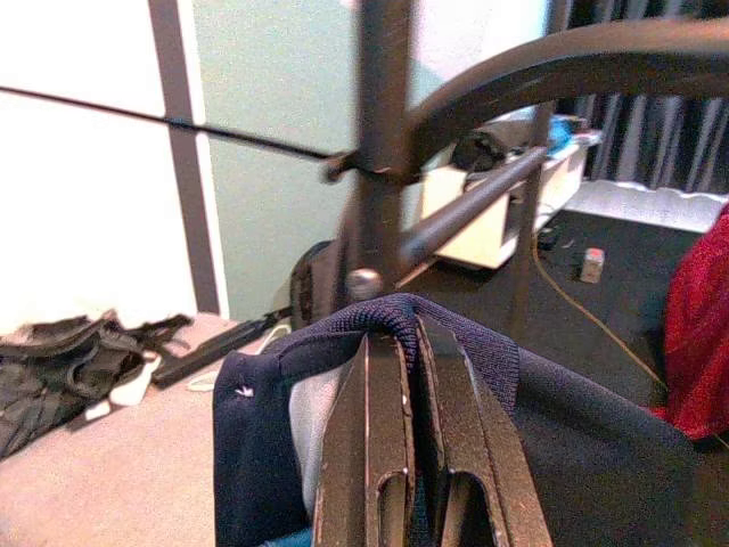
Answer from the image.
Prompt: Is it the spot at pixel 456,324 or the spot at pixel 404,373 that's closer to the camera?
[A] the spot at pixel 456,324 [B] the spot at pixel 404,373
Response: [B]

Prompt: In terms of distance from the camera, by what margin does the spot at pixel 414,389 exceed the spot at pixel 382,494?
[A] 4.4 inches [B] 9.5 inches [C] 2.1 inches [D] 1.0 inches
Response: [D]

Prompt: From where this photo was taken, how far away is the collar at pixel 393,313?
[A] 3.7 inches [B] 5.6 inches
Response: [A]

Prompt: Going by depth from the camera, is the spot at pixel 174,400 the nearer one relative to the spot at pixel 181,268?
[A] No [B] Yes
Response: [B]

